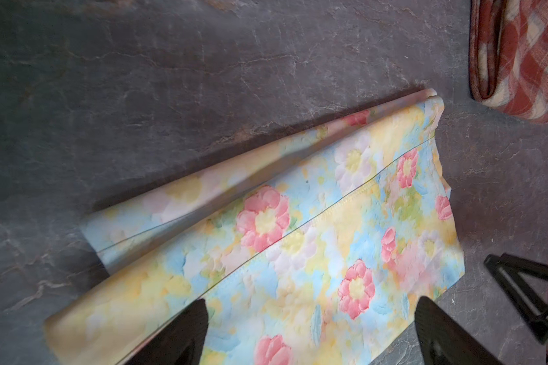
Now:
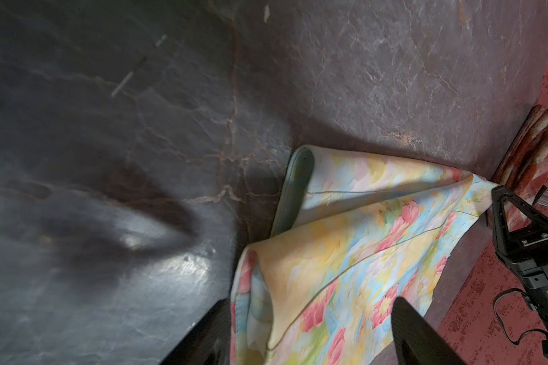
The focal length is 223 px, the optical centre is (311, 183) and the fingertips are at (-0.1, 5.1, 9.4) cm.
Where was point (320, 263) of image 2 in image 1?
[132, 299]
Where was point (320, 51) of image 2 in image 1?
[59, 147]
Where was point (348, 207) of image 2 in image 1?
[172, 236]
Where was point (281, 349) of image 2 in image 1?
out of view
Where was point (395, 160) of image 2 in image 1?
[218, 166]
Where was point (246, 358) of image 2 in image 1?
out of view
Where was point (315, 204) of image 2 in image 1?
[118, 255]
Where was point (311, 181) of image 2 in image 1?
[91, 243]
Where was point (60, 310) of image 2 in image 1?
out of view
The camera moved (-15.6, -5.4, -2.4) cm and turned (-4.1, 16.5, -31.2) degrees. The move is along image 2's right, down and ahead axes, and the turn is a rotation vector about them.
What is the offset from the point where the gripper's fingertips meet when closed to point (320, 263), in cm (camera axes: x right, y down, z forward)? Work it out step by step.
Match in image 1: (132, 299)
Lens distortion: small
With the camera's turn undone = (132, 299) rotated by (4.1, -16.5, 31.2) degrees = (-53, 152)
Shift in x = -53 - 320 = -373 px
Pixels from centre = -53 - 311 = -364 px
Depth = (focal length * move right - pixels from centre * move ahead) / shift = (223 * (-15.6) - (-364) * (-2.4)) / (-373) = (-3478.8 - 873.6) / (-373) = -4352.4 / (-373) = 11.7 cm
Right of the camera: about 0.5 cm
Down from the camera: about 3.9 cm
From the fingertips = (right, down, depth) - fingertips = (0.5, 3.9, 11.7) - (-0.1, 5.1, 9.4) = (0.6, -1.2, 2.3) cm
Between the fingers? no
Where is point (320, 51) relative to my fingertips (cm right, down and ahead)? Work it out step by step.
Match in image 1: (59, 147)
Lens distortion: small
With the camera's turn undone = (59, 147) rotated by (4.1, -16.5, 31.2) degrees = (-73, -115)
Shift in x = -73 - 320 = -393 px
Pixels from centre = -73 - 311 = -384 px
Depth = (focal length * move right - pixels from centre * move ahead) / shift = (223 * (-15.6) - (-384) * (-2.4)) / (-393) = (-3478.8 - 921.6) / (-393) = -4400.4 / (-393) = 11.2 cm
Right of the camera: about 0.5 cm
Down from the camera: about -6.2 cm
From the fingertips = (right, down, depth) - fingertips = (0.5, -6.2, 11.2) - (-0.1, 5.1, 9.4) = (0.6, -11.3, 1.8) cm
Between the fingers? no
